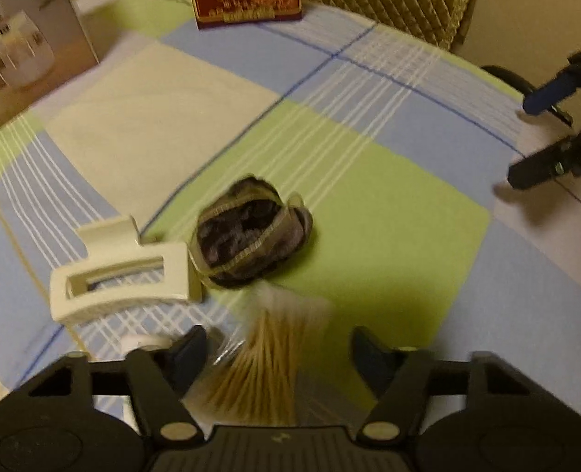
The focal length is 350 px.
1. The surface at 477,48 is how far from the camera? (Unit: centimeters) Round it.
64 centimeters
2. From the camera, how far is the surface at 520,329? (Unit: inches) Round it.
7 inches
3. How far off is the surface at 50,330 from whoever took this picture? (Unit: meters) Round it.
0.17 meters
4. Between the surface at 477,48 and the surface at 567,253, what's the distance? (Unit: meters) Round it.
0.68 meters
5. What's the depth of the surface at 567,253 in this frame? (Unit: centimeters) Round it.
19 centimeters
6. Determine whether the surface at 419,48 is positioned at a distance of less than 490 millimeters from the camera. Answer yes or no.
yes
